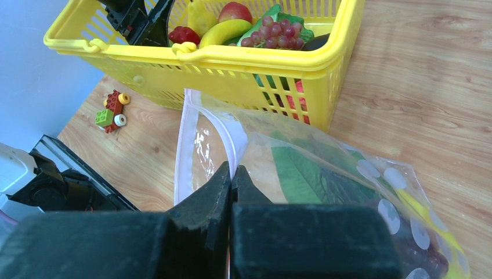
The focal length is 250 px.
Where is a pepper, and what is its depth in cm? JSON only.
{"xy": [181, 35], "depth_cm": 51.8}
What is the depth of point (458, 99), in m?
0.36
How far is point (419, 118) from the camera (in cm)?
37.1
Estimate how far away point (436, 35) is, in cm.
41.5
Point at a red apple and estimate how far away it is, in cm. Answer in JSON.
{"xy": [234, 11], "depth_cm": 51.0}
